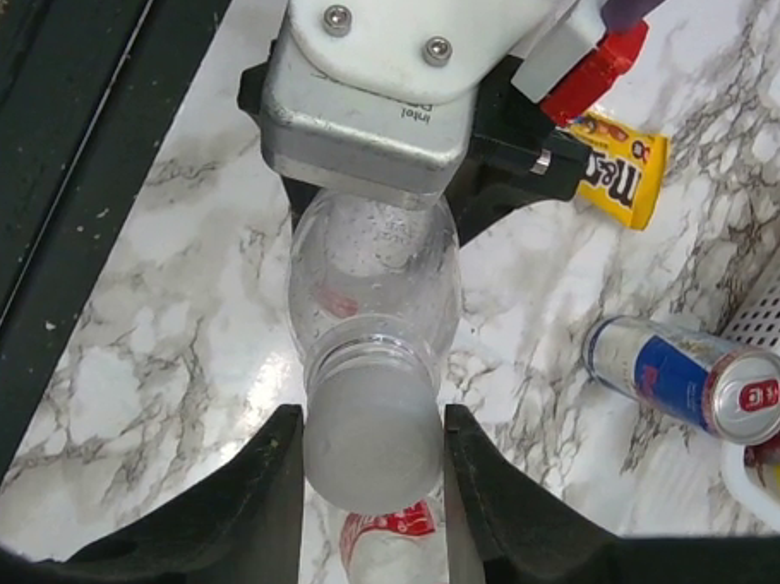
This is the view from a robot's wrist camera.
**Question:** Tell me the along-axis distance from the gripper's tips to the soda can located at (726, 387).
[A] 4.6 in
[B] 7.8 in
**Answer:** [A]

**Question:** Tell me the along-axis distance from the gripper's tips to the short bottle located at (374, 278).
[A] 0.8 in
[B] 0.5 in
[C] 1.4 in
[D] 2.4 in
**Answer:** [C]

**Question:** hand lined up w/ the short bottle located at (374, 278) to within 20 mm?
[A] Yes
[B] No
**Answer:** [A]

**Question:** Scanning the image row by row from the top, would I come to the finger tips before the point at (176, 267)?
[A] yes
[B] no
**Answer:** [B]

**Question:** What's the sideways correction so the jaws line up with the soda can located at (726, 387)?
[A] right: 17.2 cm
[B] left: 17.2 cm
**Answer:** [A]

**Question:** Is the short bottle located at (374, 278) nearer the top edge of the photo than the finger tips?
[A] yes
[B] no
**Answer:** [A]

